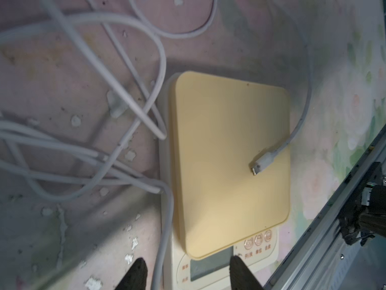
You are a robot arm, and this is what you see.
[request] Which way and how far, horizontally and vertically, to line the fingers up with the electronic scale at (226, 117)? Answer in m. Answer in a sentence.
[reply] Translate 0.029 m right and 0.058 m up.
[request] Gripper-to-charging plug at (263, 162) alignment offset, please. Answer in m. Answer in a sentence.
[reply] Move 0.066 m right and 0.021 m up.
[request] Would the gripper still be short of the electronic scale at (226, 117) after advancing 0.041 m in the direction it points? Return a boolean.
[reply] true
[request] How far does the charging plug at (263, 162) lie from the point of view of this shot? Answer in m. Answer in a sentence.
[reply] Its depth is about 0.148 m.
